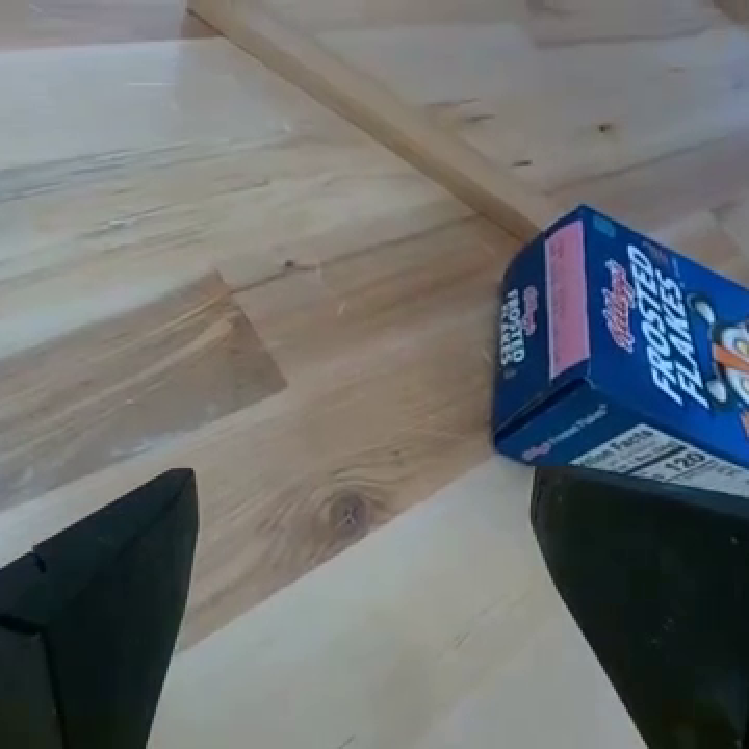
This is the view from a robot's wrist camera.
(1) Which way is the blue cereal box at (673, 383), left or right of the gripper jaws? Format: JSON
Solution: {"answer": "right"}
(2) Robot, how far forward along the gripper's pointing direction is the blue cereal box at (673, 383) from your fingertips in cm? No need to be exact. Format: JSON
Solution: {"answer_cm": 7}
